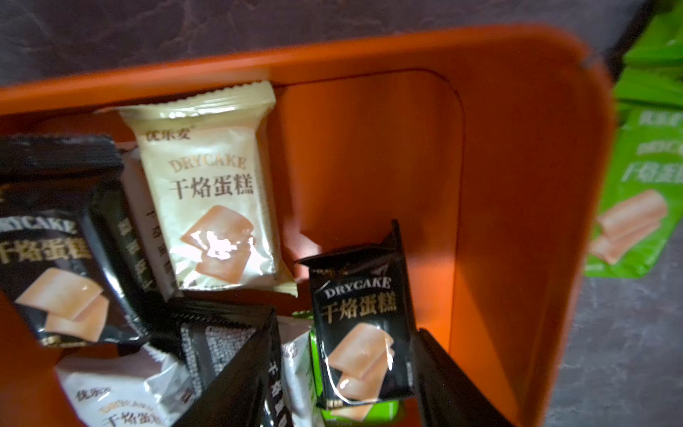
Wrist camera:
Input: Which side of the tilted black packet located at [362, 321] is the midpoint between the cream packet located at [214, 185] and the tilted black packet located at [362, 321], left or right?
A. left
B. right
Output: A
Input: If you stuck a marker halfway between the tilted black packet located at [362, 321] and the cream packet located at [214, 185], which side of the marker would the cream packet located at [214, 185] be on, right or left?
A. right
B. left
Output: B
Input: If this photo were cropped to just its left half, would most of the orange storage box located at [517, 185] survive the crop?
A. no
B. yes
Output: A
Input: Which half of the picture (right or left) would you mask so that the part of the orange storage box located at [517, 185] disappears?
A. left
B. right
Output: B
